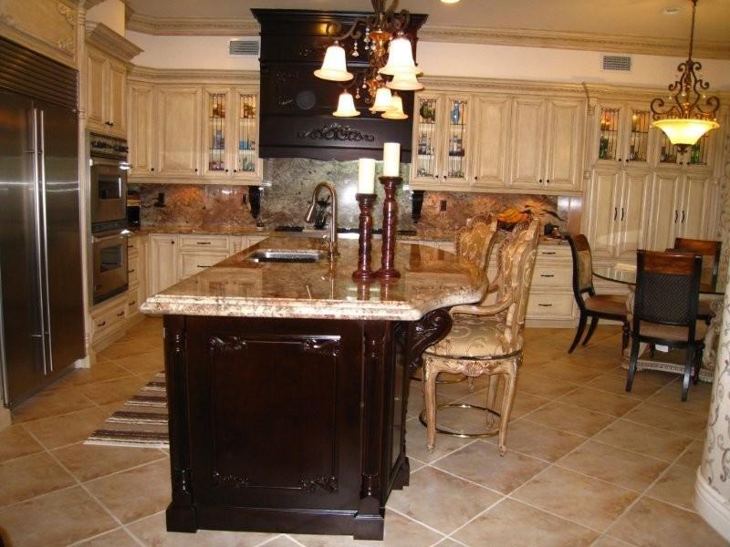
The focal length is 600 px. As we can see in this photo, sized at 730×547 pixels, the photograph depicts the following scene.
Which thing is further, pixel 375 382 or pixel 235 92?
pixel 235 92

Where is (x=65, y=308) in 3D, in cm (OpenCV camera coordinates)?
(-196, 23, 394)

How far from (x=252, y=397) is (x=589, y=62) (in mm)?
5419

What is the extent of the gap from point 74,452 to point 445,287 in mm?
2015

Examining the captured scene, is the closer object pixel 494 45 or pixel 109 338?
pixel 109 338

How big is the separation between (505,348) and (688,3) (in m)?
3.78

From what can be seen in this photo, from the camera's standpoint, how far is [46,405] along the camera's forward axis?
355cm

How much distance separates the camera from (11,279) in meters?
3.27

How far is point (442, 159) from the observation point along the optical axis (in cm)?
599

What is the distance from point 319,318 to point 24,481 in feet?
5.40

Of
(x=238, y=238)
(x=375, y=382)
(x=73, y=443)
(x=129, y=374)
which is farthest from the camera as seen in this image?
(x=238, y=238)

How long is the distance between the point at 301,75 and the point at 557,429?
395 cm

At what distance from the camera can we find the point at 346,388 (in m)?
2.14

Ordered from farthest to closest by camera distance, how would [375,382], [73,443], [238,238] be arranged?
[238,238] > [73,443] > [375,382]

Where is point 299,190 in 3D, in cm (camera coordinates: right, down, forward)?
(-68, -87, 629)

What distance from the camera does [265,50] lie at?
224 inches

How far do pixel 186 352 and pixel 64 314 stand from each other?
88.0 inches

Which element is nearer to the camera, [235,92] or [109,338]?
[109,338]

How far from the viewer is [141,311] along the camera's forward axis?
1972 millimetres

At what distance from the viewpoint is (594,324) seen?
509cm

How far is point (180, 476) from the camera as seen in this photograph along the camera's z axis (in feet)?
7.25

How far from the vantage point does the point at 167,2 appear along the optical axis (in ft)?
17.4

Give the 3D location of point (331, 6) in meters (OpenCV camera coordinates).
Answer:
(-0.30, -2.42, 5.47)
